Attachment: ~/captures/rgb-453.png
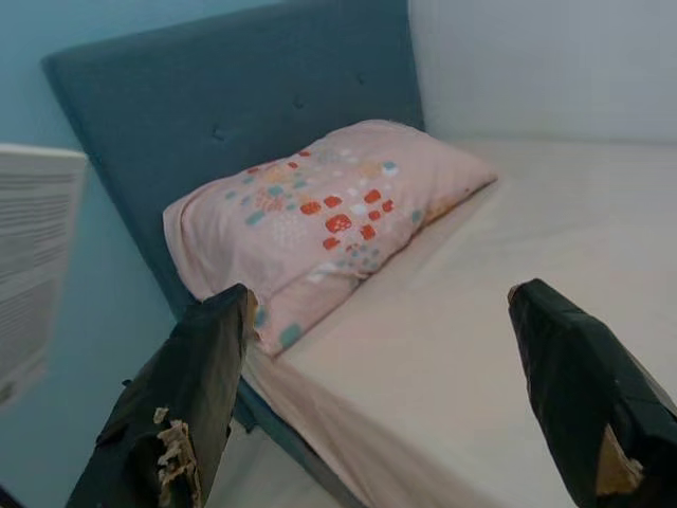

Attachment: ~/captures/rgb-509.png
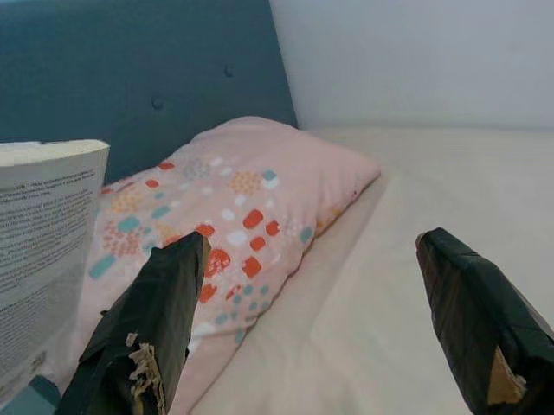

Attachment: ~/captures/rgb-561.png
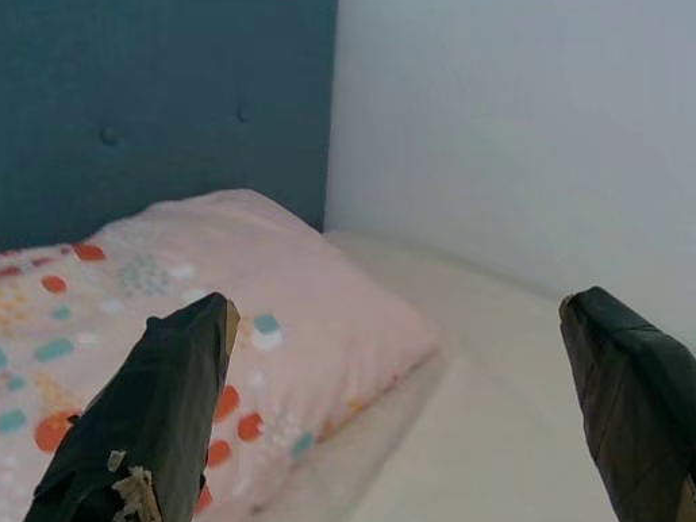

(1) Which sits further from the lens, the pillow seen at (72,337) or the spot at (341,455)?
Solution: the spot at (341,455)
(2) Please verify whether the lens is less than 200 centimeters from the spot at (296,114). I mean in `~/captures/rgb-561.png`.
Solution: yes
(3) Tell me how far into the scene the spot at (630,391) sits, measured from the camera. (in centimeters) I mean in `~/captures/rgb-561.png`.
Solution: about 7.9 centimeters
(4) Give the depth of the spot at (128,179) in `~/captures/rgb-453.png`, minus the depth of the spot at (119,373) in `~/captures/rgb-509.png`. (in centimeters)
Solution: 72.7 centimeters
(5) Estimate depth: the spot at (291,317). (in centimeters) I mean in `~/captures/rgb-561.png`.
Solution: about 56.2 centimeters
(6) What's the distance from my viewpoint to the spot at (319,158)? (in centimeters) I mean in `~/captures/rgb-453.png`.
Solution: about 89.0 centimeters
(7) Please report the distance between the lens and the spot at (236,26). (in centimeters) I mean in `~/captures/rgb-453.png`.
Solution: about 86.6 centimeters
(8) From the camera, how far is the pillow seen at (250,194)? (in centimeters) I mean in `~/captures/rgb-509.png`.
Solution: about 56.6 centimeters
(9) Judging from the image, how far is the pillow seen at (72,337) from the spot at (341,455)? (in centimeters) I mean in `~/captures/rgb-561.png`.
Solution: about 28.4 centimeters
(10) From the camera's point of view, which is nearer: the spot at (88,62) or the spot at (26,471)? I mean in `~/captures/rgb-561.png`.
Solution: the spot at (26,471)
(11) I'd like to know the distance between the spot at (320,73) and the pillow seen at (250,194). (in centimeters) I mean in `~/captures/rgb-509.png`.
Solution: about 53.8 centimeters
